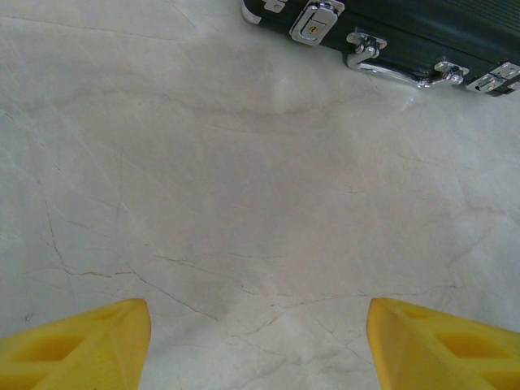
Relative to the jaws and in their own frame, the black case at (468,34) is 168 mm right, 78 mm up and 212 mm forward.
